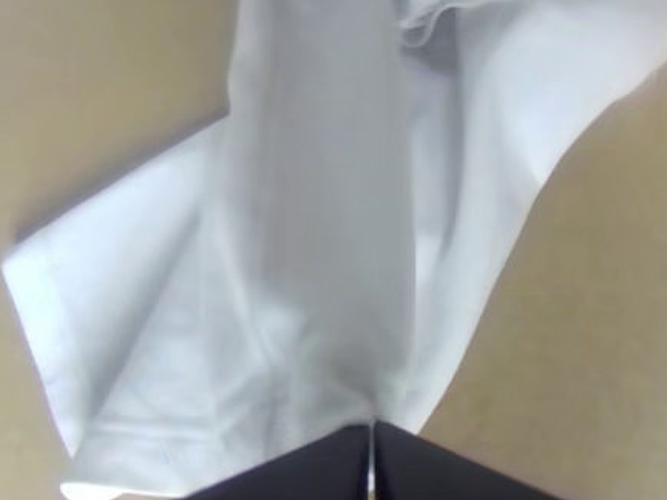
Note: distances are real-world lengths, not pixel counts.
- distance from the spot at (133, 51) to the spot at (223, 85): 7.0cm
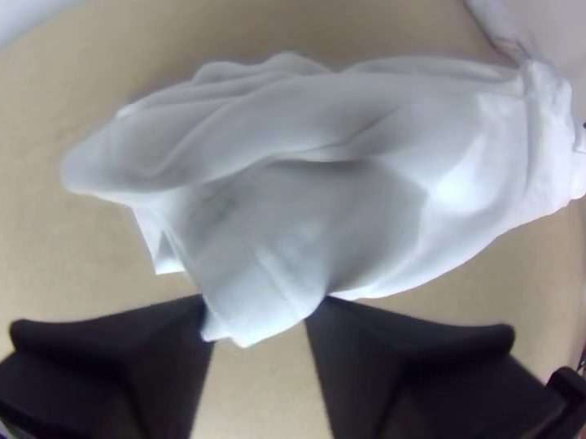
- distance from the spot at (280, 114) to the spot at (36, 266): 15.2cm
